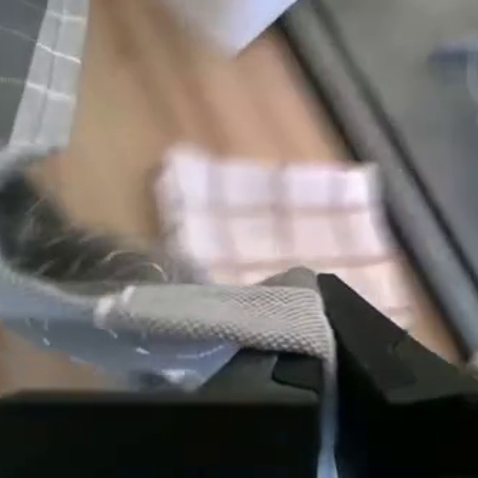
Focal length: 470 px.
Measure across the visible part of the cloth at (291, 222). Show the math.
True size ≈ 25.0 cm
Endpoints: (156, 190), (393, 247)
Size in the image = √((393 - 156)² + (247 - 190)²) = 244 px
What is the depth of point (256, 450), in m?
0.035
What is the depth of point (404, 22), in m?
2.554
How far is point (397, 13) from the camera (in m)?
2.563
